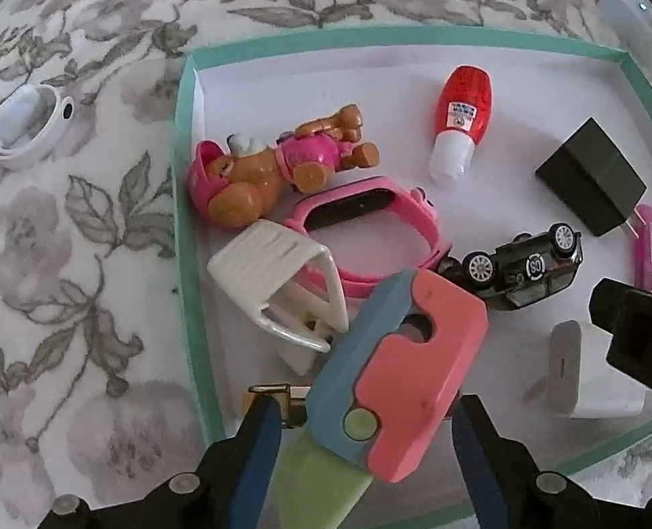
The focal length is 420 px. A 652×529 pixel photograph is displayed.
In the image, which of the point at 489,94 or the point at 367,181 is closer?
the point at 367,181

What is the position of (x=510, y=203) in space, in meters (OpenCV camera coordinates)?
(0.092, -0.032, 0.192)

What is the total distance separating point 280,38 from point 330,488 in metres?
0.20

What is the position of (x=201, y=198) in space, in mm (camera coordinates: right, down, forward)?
(-49, -26, 157)

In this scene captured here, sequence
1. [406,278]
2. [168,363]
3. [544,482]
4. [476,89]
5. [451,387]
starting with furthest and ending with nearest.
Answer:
[476,89] > [168,363] > [406,278] > [451,387] > [544,482]

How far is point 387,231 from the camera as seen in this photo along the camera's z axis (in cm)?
18.4

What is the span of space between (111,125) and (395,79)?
16.4cm

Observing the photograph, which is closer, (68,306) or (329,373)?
(329,373)

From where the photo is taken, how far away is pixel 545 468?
0.15 m

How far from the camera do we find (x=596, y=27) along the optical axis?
25.9 centimetres

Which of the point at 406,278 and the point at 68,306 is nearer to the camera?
the point at 406,278

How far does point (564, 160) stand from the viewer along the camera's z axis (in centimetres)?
17.5

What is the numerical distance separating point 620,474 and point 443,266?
14.5 cm

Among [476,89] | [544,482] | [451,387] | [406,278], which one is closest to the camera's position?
[544,482]

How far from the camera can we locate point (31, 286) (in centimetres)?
17.6

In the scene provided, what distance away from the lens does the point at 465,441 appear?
92mm

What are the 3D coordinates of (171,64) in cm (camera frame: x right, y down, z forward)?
(-9.6, -12.4, 22.1)

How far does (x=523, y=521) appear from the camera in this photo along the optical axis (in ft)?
0.20

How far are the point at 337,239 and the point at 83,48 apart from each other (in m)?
0.24

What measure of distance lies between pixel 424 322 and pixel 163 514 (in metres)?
0.10

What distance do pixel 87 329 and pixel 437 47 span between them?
23.7cm

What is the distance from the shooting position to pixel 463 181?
0.639 feet

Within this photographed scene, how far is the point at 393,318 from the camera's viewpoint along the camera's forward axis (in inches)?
5.13
